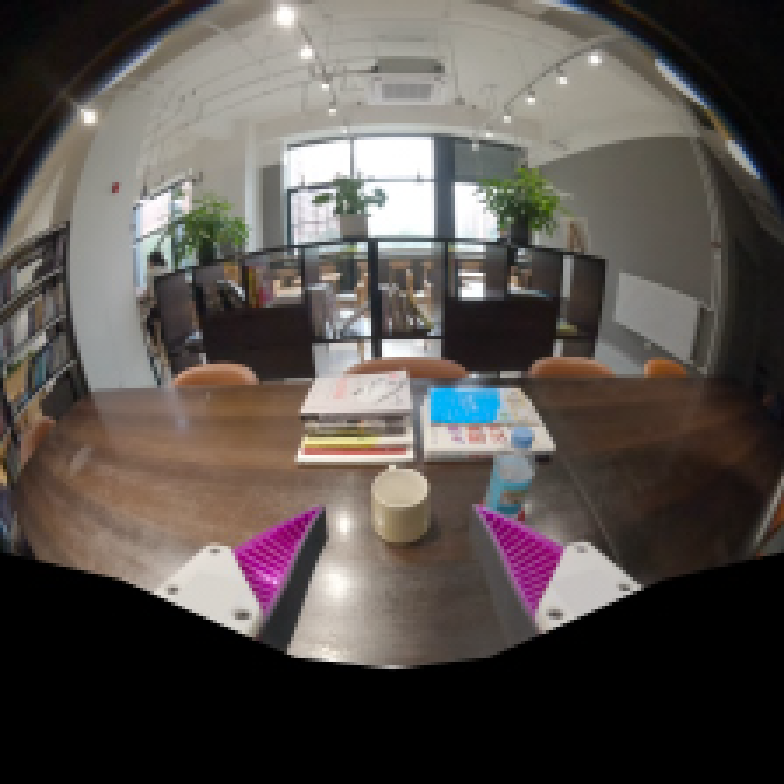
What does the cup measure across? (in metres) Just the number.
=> 0.078
